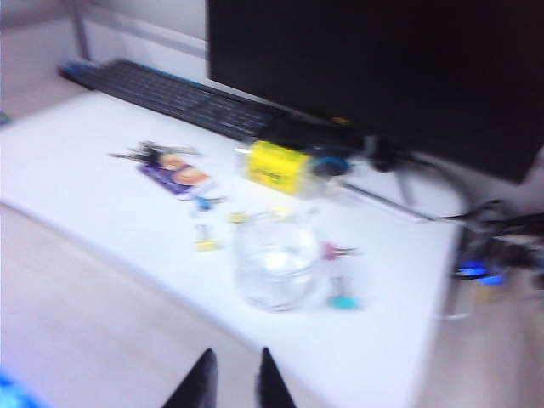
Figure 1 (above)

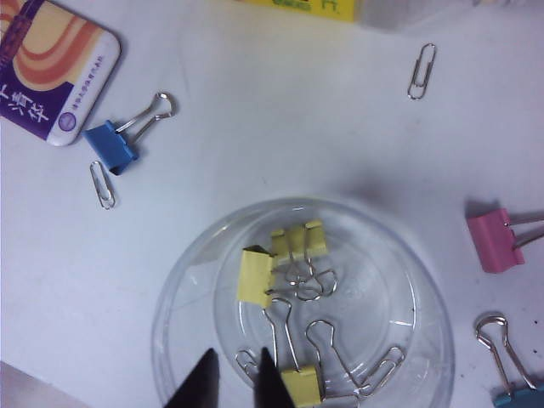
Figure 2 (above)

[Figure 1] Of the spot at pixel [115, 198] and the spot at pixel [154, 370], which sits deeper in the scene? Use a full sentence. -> From the camera's viewpoint, the farther of the spot at pixel [115, 198] and the spot at pixel [154, 370] is the spot at pixel [115, 198].
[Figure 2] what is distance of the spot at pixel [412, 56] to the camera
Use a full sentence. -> The spot at pixel [412, 56] has a depth from the camera of 0.189 m.
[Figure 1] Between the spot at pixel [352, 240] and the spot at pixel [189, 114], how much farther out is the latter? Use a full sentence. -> The extra depth of the spot at pixel [189, 114] over the spot at pixel [352, 240] is 0.189 m.
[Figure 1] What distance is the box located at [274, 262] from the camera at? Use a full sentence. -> Looking through the camera, the box located at [274, 262] is about 0.485 m away.
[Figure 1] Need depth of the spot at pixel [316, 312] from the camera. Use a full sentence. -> In camera coordinates, the spot at pixel [316, 312] has a depth of 0.433 m.
